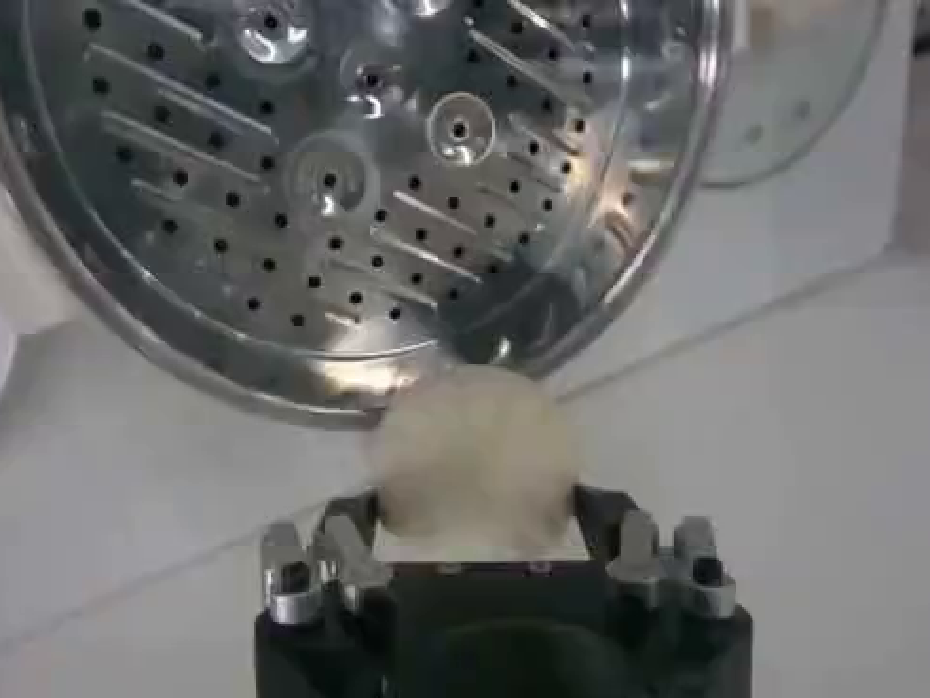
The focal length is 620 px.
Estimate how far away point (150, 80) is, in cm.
26.5
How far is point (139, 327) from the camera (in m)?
0.233
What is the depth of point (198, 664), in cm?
41.6
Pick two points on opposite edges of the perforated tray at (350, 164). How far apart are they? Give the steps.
Physical span ≈ 27.4 cm
Edges: (21, 214), (682, 214)
Apparent span = 682 − 21 = 661 px
